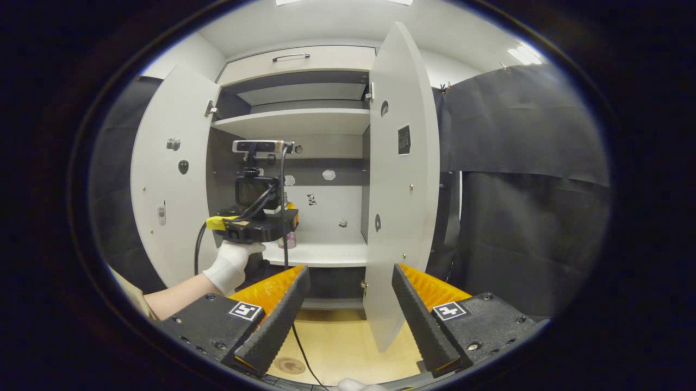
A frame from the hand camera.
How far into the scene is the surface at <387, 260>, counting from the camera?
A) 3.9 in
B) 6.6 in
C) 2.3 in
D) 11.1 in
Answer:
D
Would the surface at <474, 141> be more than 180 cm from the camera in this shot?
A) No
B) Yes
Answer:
A
